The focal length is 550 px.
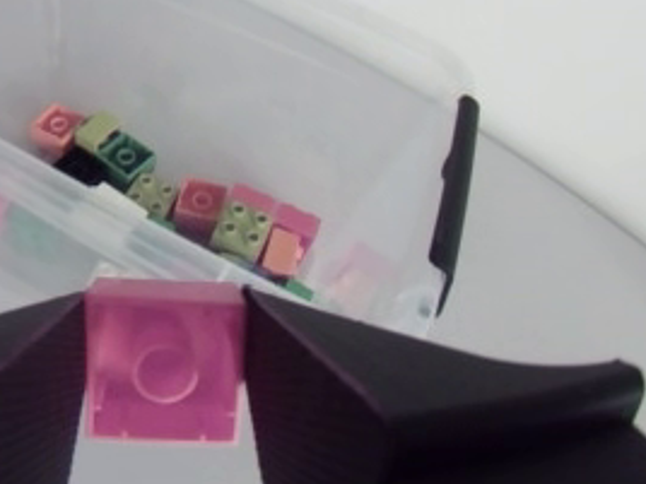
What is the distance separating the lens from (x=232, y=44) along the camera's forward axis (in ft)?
1.001

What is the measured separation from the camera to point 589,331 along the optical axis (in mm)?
456

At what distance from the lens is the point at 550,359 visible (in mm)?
424

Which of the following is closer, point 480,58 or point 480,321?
point 480,321

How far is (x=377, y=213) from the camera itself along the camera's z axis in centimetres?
32.9

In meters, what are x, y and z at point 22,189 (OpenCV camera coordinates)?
(-0.101, -0.016, 0.166)

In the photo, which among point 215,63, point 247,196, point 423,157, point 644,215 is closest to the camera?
point 423,157

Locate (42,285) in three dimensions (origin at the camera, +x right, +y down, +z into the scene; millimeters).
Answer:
(-170, 31, 306)

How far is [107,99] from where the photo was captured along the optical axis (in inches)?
14.07

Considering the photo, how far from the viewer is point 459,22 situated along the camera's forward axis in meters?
0.492

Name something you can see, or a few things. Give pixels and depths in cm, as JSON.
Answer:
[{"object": "pink brick", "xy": [167, 369], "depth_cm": 9.8}]

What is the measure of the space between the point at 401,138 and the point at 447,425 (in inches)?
11.19

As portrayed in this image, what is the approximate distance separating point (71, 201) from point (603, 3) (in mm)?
469

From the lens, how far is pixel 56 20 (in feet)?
1.029

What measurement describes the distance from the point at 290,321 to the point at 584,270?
0.492 m

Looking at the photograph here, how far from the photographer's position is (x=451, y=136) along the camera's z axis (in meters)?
0.239

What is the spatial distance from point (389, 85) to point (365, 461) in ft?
0.894

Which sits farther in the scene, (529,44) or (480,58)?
(480,58)
